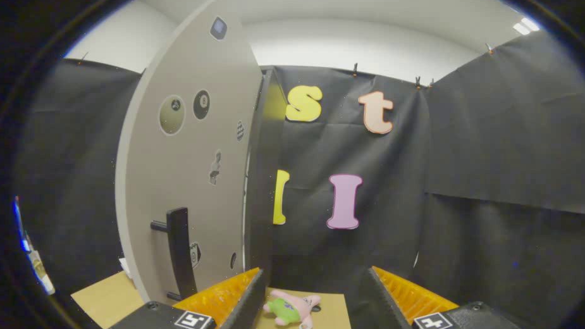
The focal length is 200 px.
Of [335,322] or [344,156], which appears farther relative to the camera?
[344,156]

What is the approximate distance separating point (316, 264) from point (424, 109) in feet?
3.831

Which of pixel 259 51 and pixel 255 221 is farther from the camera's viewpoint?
pixel 259 51

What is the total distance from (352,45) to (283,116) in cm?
94.1

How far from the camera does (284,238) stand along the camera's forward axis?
0.992 metres

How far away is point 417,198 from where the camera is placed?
0.890 metres

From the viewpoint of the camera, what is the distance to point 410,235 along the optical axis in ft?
2.847

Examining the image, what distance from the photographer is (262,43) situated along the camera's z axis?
1.274m

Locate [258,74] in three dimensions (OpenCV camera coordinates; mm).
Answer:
(-92, -271, 476)

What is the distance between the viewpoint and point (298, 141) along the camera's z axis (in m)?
1.036

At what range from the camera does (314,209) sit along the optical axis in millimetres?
990

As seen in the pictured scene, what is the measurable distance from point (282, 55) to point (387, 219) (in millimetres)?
1344

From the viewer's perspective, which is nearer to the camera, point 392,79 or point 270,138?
point 270,138

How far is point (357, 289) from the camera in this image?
2.919ft

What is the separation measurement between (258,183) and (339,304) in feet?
2.410

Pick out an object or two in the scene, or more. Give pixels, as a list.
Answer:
- black vertical handle [179,253]
- dark side panel [263,169]
- tall grey shoe cabinet door [188,169]

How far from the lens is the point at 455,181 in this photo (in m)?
0.658

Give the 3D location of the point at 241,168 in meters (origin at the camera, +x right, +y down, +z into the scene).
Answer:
(-0.121, 0.009, 0.470)
